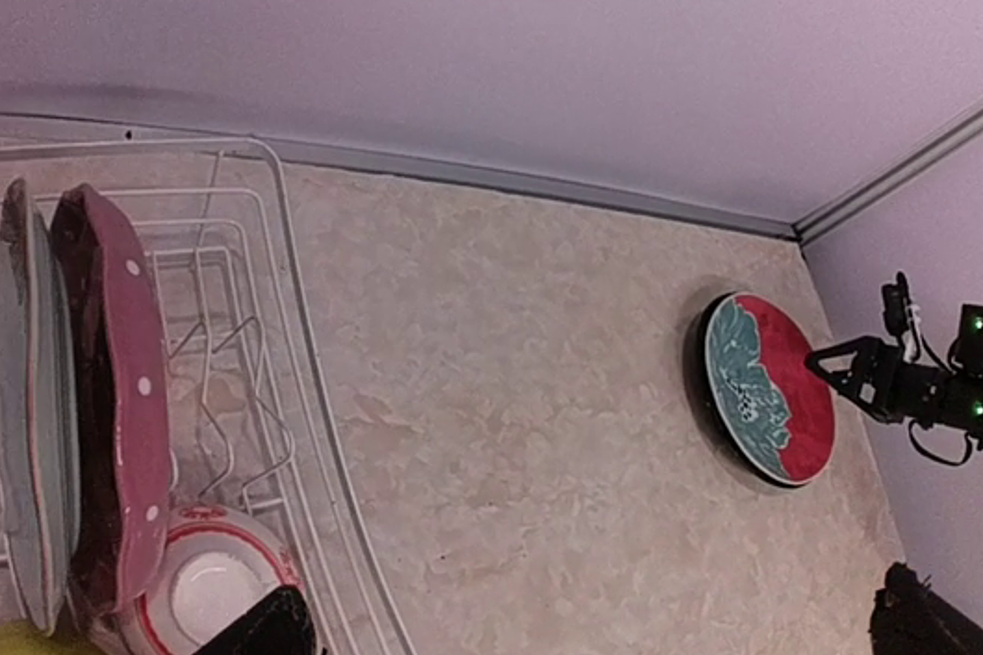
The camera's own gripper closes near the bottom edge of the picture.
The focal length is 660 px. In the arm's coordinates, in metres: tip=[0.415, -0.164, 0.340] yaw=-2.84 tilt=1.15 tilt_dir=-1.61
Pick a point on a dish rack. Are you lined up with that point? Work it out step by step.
Dish rack: at (255, 433)
Where the gripper would land if lowered straight down: (259, 643)
Offset right in the picture ~ -0.022 m
Offset up in the picture ~ 0.130 m
Picture right, in the arm's axes = (cos(yaw), sin(yaw)) = (cos(-2.84), sin(-2.84)) = (-0.955, -0.297)
Picture up, in the arm's axes = (-sin(yaw), cos(yaw)) = (0.297, -0.955)
Move = offset right * picture right + offset up * picture up = -0.022 * (-0.955, -0.297) + 0.130 * (0.297, -0.955) = (0.060, -0.118) m
Target = tip + move = (0.415, -0.164) + (0.060, -0.118) = (0.475, -0.282) m
Length of the move = sqrt(0.060**2 + (-0.118)**2) = 0.132 m
Lined up (within 0.02 m)? 0.132 >= 0.02, so no
